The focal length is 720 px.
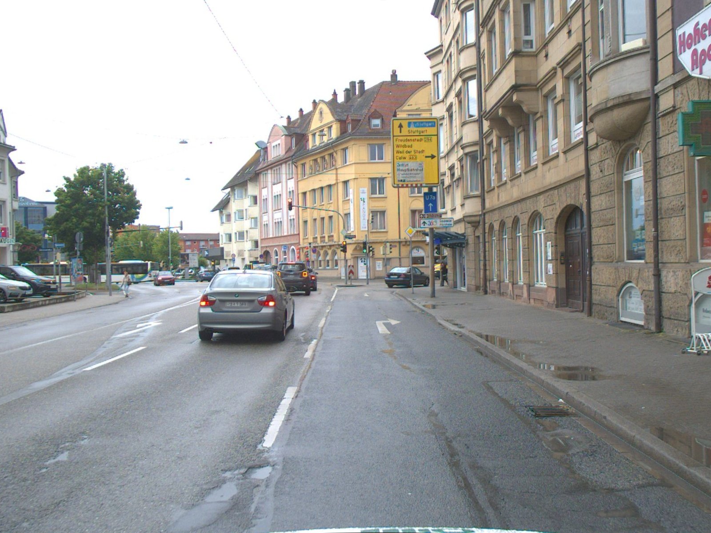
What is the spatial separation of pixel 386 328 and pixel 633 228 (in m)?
6.08

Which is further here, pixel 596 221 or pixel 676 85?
pixel 596 221

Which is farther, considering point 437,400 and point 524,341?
point 524,341

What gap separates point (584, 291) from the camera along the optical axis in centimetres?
1938

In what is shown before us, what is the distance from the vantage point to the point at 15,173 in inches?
2825

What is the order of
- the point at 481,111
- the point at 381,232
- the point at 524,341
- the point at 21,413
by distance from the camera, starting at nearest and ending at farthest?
1. the point at 21,413
2. the point at 524,341
3. the point at 481,111
4. the point at 381,232

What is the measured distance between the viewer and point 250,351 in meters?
13.1

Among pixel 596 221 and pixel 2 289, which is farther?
pixel 2 289

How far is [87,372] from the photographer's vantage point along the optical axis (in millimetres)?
10290

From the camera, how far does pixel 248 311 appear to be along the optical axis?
45.2 ft

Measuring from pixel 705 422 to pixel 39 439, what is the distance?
599 cm

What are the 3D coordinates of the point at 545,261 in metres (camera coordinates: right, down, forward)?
(6.05, -0.14, 22.65)

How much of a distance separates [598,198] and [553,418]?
35.2ft

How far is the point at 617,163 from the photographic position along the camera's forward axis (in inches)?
623

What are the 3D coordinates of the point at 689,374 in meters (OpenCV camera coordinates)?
(4.27, 1.31, 9.03)

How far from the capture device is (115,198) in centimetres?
6447

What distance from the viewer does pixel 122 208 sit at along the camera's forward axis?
66.7 m

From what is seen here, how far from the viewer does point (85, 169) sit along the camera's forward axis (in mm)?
63404

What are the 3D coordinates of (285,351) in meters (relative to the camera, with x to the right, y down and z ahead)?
(-1.27, 1.46, 12.98)

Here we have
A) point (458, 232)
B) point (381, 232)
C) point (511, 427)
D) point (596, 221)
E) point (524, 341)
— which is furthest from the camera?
point (381, 232)

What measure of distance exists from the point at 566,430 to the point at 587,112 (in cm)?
1226

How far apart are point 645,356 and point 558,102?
36.3ft

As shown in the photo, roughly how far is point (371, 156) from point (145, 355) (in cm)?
6119
